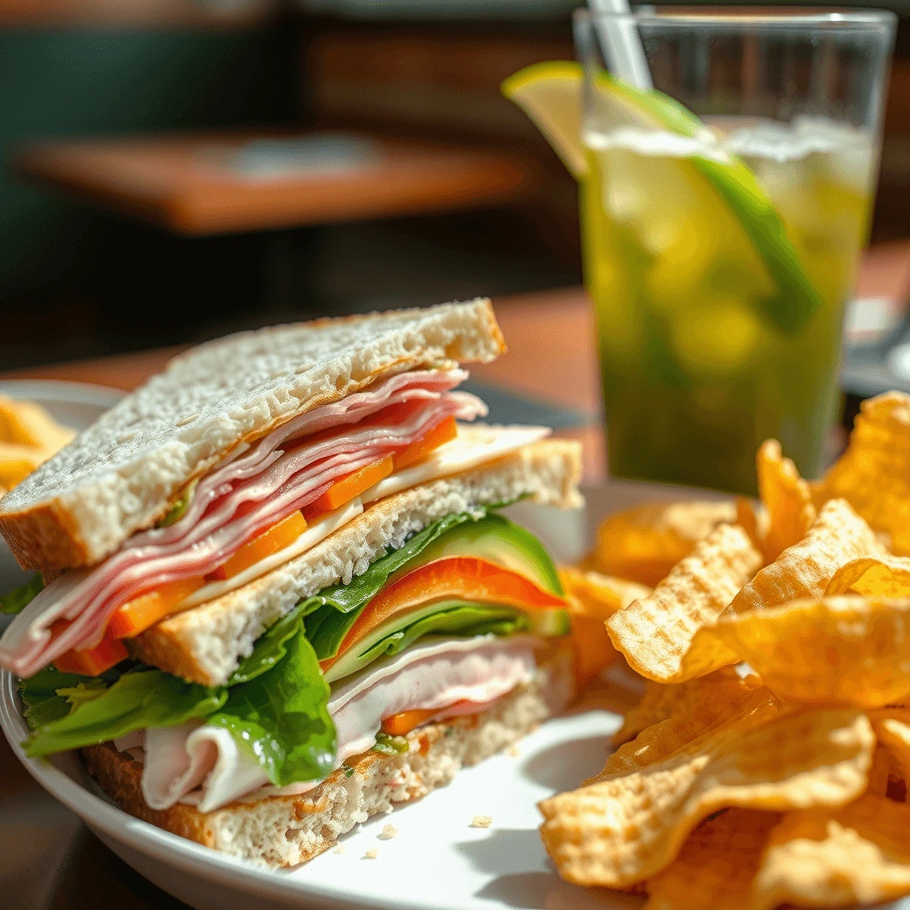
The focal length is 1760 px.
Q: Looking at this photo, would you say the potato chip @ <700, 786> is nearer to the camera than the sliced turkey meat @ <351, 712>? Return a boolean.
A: true
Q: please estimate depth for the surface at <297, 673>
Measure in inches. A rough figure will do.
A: Close to 15 inches.
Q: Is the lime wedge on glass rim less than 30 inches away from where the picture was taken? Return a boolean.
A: true
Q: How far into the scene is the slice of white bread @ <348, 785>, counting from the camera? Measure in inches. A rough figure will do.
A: 16 inches or so.
